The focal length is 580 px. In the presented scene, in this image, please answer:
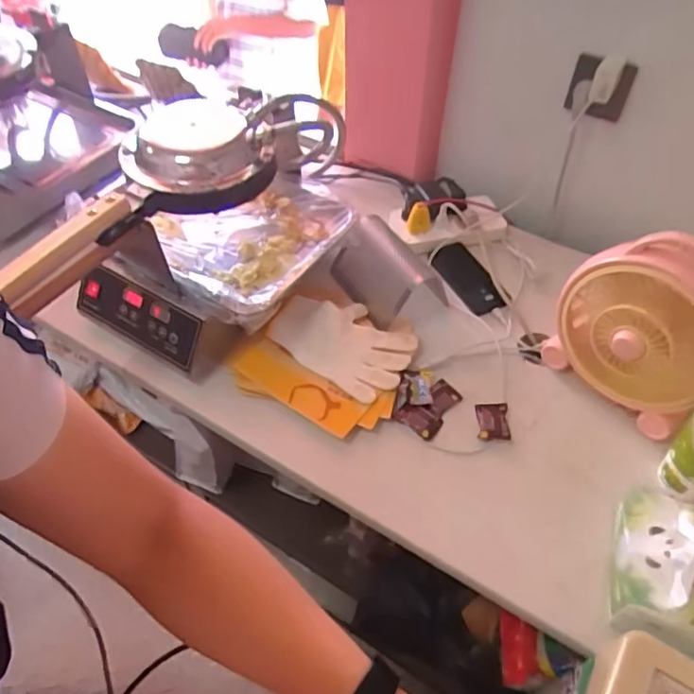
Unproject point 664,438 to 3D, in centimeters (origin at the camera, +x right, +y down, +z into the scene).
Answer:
(39.8, 11.4, 72.2)

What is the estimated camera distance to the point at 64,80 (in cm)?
101.4

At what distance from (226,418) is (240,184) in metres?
0.30

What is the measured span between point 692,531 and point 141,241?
742mm

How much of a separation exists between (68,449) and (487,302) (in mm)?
681

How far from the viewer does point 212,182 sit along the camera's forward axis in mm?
691

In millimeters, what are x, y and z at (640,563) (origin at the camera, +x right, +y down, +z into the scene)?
(298, 221, 585)

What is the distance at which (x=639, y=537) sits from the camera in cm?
60.6

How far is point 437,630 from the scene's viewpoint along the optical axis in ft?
3.06

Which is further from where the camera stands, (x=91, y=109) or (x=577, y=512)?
(x=91, y=109)

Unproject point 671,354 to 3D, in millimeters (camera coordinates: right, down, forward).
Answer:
(381, 8, 675)

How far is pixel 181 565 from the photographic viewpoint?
1.179ft

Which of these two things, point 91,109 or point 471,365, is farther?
point 91,109

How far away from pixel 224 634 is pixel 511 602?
1.259 ft

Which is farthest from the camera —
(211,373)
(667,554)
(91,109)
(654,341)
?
(91,109)

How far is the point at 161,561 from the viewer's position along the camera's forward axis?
0.36m

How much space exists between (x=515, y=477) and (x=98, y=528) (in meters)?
0.52

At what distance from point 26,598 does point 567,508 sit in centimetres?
115.8

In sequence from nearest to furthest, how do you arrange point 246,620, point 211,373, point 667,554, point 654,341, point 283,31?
point 246,620 < point 667,554 < point 654,341 < point 211,373 < point 283,31

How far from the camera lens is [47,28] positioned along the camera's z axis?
0.96 meters

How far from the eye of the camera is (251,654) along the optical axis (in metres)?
0.37

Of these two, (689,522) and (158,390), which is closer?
(689,522)

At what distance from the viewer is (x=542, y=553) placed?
658 mm
